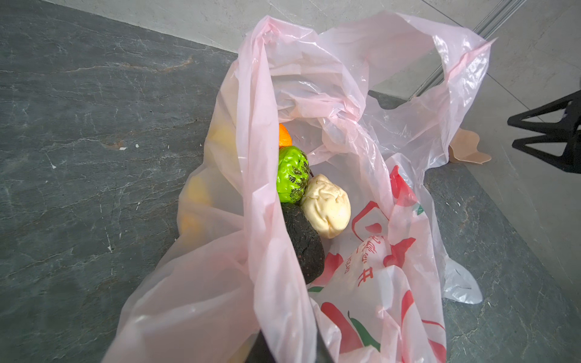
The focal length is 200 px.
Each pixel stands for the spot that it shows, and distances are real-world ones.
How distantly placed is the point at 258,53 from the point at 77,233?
22.4cm

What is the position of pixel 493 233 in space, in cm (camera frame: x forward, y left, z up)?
(47.6, -47.7, -13.4)

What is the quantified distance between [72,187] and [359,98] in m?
0.302

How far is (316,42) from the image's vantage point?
170 mm

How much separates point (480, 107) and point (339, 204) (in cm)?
72.1

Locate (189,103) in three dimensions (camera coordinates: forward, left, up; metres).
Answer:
(0.324, 0.161, 0.104)

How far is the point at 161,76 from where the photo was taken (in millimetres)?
330

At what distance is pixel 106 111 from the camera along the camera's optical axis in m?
0.261

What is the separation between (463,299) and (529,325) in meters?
0.150

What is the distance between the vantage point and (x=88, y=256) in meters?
0.181

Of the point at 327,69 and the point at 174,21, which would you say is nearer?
the point at 327,69

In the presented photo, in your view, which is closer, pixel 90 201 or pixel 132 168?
pixel 90 201

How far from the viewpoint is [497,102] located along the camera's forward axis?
0.607 metres

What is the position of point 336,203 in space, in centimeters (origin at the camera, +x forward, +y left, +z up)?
(23.0, -5.2, -3.2)

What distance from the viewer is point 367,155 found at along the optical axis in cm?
22.0

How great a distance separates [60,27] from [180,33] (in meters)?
0.173

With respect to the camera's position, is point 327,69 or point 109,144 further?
point 109,144

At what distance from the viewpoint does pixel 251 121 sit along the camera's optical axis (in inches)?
4.07

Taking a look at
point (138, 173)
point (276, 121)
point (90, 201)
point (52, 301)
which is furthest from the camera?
point (138, 173)

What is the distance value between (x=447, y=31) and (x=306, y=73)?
0.116 meters

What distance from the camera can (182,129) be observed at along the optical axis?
29.3 centimetres

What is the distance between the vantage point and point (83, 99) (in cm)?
25.7

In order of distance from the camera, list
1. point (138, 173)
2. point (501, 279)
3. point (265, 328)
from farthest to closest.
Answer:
point (501, 279)
point (138, 173)
point (265, 328)
